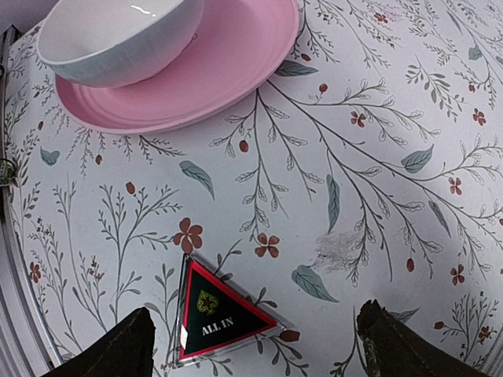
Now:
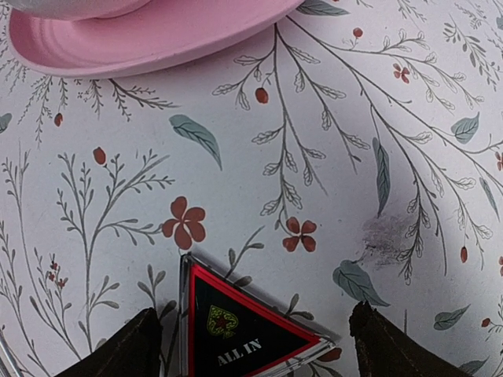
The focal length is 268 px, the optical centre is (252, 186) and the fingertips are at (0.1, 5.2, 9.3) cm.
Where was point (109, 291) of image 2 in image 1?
[134, 282]
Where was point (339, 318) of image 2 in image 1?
[297, 308]
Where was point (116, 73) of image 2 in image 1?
[142, 133]
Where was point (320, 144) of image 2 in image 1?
[284, 181]
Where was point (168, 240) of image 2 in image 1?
[177, 247]
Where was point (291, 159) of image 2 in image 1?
[263, 192]
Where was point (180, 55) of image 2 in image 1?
[186, 121]
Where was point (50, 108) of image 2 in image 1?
[92, 150]
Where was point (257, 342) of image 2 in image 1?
[230, 320]
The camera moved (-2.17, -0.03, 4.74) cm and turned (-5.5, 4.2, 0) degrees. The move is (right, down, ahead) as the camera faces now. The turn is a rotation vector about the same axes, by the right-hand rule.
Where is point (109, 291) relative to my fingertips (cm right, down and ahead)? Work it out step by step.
Match in image 1: (134, 282)
Lens distortion: large, but it mostly cancels out here
Without the rotation = (134, 282) rotated by (5.5, -4.2, 0) degrees = (114, 257)
Shift in y = 257 − 291 = -34 px
Pixels from centre = 257 − 186 = 71 px
Depth = (focal length × move down − pixels from centre × move ahead) ÷ shift = (268 × (-0.03) − 71 × 4.74) ÷ (-34) = (-8.04 − 336.54) ÷ (-34) = -344.58 ÷ (-34) = 10.1 cm
Right of the camera ≈ -6.3 cm
Down from the camera ≈ 4.7 cm
Offset = (right, down, depth) − fingertips = (-6.3, 4.7, 10.1) − (0.1, 5.2, 9.3) = (-6.4, -0.5, 0.8) cm
Between the fingers? no
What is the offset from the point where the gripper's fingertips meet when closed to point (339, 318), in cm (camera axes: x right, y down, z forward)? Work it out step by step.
Match in image 1: (297, 308)
Lens distortion: too large to triangulate
Depth by eye ≈ 9.8 cm
Right of the camera ≈ 3.6 cm
Down from the camera ≈ 5.5 cm
Offset = (right, down, depth) − fingertips = (3.6, 5.5, 9.8) − (0.1, 5.2, 9.3) = (3.5, 0.3, 0.5) cm
Between the fingers? maybe
